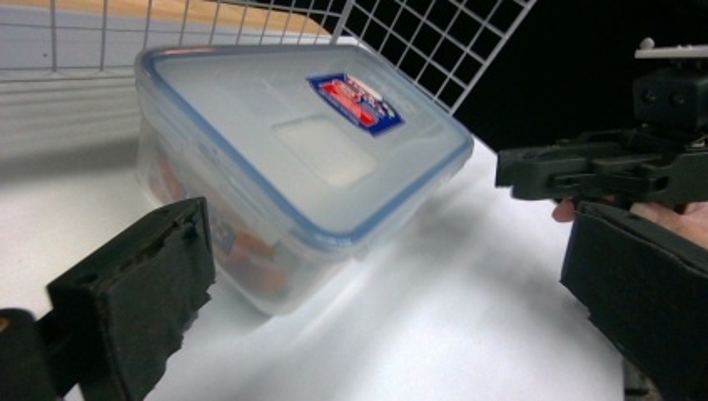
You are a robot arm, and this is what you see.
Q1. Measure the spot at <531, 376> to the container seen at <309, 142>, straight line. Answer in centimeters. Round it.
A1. About 21 cm apart.

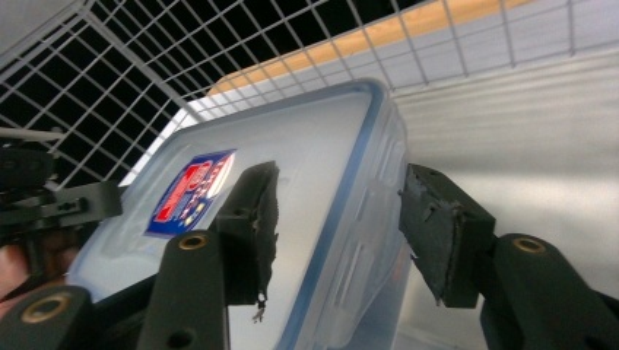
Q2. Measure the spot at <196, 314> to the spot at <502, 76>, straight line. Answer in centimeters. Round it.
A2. About 21 cm apart.

